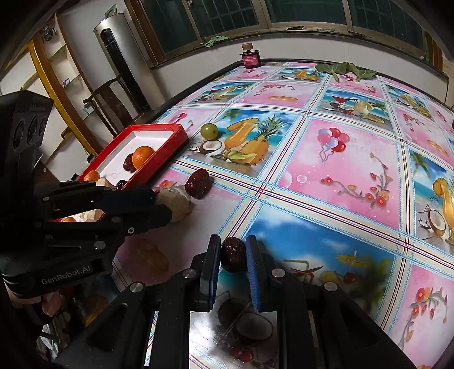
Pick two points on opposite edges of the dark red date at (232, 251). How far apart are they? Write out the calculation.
Physical size: about 2.6 cm
Edge pixels: (232, 236), (234, 273)
Size in the image = sqrt((234 - 232)^2 + (273 - 236)^2) = 37 px
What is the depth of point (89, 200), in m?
0.114
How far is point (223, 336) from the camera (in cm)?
9.2
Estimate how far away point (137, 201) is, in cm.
13.3
